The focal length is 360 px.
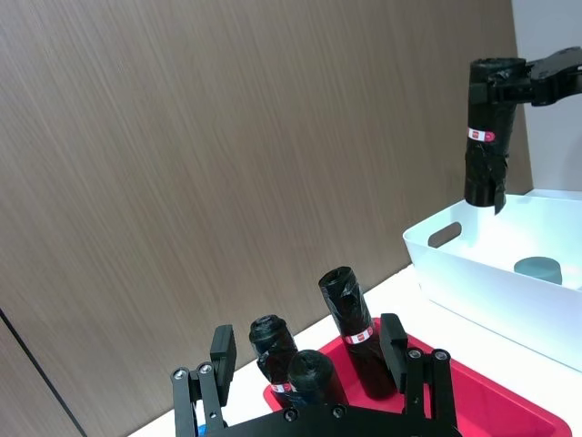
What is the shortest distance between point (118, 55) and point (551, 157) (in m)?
0.85

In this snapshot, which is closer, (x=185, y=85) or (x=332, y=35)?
(x=185, y=85)

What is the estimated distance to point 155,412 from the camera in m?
0.53

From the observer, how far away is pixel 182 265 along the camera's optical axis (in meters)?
0.52

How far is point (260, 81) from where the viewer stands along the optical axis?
52.9cm

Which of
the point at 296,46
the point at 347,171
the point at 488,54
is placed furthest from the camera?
the point at 488,54

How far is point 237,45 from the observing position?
50.8 centimetres

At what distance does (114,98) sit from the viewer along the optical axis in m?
0.45

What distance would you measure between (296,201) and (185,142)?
0.631 feet

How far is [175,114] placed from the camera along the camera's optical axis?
1.594ft

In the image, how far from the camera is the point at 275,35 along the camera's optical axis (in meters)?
0.53

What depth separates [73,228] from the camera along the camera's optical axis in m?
0.45

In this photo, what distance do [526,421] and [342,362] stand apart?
0.20 meters

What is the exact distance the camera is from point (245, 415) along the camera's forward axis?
0.48m

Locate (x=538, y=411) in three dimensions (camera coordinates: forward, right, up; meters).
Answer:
(0.290, 0.201, -0.161)

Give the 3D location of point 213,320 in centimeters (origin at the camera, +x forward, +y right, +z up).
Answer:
(54.7, -12.2, -16.3)

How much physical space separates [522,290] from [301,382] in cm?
28.2

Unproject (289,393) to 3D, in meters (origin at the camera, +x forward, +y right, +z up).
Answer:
(0.371, -0.003, -0.187)

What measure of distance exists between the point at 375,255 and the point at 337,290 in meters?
0.29

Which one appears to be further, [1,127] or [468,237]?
[468,237]

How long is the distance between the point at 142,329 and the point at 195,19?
0.43m

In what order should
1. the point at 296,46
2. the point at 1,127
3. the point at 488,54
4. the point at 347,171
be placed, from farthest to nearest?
the point at 488,54 > the point at 347,171 > the point at 296,46 > the point at 1,127

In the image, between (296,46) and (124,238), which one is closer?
(124,238)
